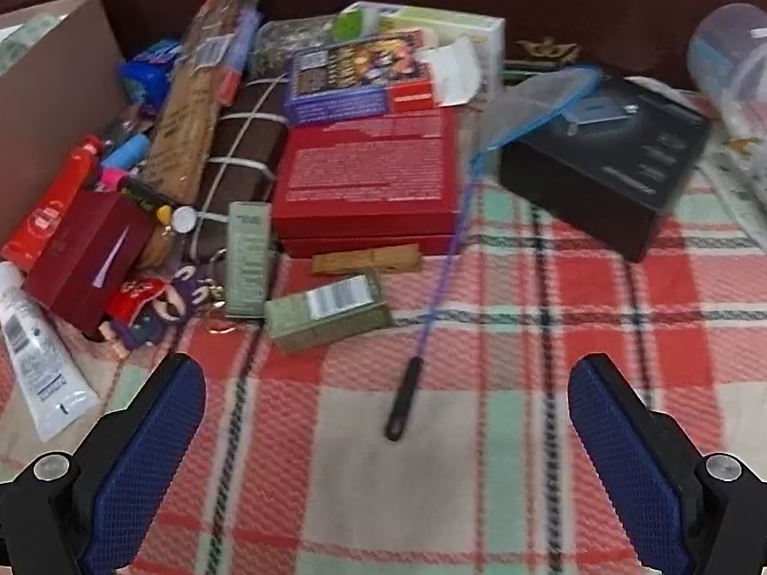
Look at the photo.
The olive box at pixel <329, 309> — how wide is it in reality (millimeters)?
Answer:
roughly 30 millimeters
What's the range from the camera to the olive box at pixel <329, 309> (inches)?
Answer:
roughly 10 inches
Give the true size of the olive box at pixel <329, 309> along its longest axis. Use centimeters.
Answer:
roughly 6 centimeters
